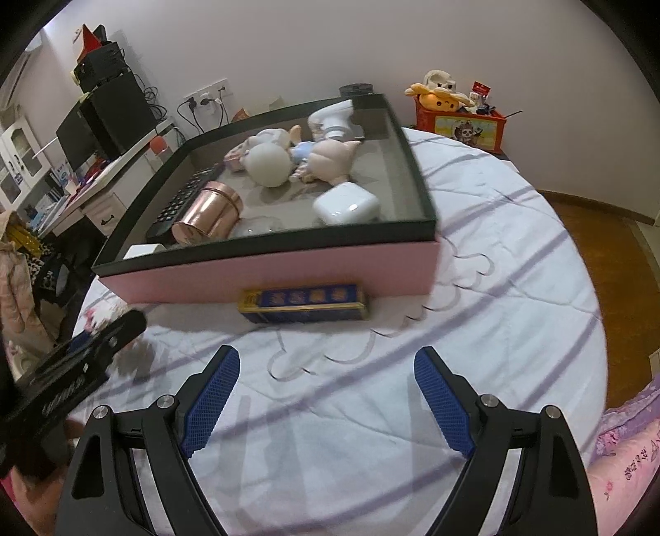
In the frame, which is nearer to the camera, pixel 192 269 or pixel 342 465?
pixel 342 465

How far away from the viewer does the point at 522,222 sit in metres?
0.159

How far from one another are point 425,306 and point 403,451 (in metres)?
0.084

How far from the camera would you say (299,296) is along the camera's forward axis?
0.148 metres

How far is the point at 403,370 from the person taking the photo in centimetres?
12.6

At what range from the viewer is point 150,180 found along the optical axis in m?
0.234

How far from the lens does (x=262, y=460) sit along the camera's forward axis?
11.1 centimetres

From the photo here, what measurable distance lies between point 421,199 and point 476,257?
0.208 feet

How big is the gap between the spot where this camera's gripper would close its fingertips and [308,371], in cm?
1.9

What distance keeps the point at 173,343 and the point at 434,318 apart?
184mm

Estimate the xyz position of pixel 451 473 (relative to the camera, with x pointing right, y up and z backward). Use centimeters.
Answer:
(6.2, -9.4, -8.7)

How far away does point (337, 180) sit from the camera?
211 millimetres

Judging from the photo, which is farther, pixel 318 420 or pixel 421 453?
pixel 318 420

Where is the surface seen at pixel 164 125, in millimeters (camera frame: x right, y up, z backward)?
(-784, 771, -880)

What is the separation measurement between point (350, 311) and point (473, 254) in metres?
0.096

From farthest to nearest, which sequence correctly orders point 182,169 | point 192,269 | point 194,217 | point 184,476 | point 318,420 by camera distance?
point 182,169 → point 194,217 → point 192,269 → point 318,420 → point 184,476

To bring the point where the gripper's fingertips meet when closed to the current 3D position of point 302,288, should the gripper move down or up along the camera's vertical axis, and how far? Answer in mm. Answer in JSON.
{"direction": "up", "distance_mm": 33}

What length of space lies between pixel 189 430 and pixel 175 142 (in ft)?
4.563

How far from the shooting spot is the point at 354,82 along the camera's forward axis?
0.792 meters

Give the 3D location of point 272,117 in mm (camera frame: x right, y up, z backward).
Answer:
(-65, 206, -265)

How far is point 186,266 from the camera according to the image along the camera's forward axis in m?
0.143

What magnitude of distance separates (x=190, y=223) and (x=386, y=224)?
144 mm

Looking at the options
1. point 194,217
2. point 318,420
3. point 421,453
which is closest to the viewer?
point 421,453

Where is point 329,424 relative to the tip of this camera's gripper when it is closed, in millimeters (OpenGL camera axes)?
(1, -37, 12)

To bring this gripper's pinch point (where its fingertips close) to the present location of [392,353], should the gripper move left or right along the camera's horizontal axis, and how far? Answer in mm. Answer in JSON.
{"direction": "right", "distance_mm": 36}

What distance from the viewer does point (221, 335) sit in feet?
0.534

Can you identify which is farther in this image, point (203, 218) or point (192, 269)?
point (203, 218)
